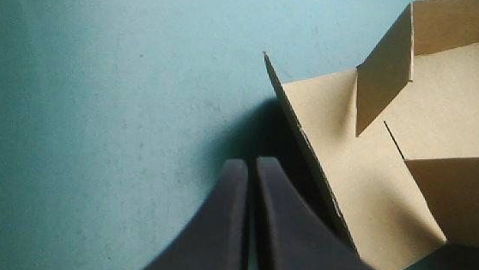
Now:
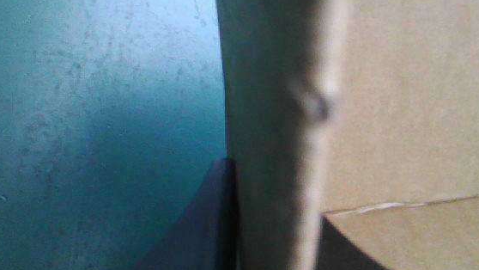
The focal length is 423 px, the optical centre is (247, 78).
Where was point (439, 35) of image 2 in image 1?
out of view
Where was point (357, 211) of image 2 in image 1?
out of view
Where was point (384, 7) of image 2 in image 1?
out of view
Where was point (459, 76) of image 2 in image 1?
out of view
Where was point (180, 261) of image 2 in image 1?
on the gripper
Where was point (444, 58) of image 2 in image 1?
out of view
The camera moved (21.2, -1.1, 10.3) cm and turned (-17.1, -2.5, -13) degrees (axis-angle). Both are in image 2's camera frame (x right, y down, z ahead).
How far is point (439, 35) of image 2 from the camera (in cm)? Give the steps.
Match in image 1: out of view, so can't triangulate
Estimated depth ≈ 17.2 cm
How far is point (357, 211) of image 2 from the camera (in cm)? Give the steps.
Match in image 1: out of view, so can't triangulate
Estimated depth ≈ 18.8 cm
